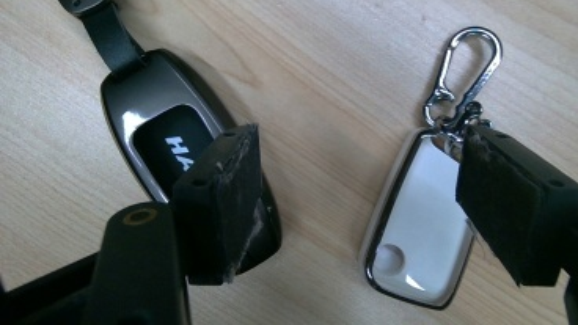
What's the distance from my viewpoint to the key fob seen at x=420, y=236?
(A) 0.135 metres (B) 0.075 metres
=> (A) 0.135 metres
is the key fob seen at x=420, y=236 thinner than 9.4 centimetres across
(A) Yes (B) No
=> (A) Yes
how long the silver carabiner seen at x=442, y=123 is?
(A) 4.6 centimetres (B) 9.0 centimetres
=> (A) 4.6 centimetres
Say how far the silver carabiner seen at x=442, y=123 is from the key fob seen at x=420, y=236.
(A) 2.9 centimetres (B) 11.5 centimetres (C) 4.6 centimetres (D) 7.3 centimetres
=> (C) 4.6 centimetres
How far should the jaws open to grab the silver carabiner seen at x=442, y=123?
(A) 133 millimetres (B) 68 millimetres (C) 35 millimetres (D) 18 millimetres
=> (D) 18 millimetres
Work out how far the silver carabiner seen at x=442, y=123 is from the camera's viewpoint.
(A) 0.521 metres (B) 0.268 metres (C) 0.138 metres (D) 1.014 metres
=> (C) 0.138 metres
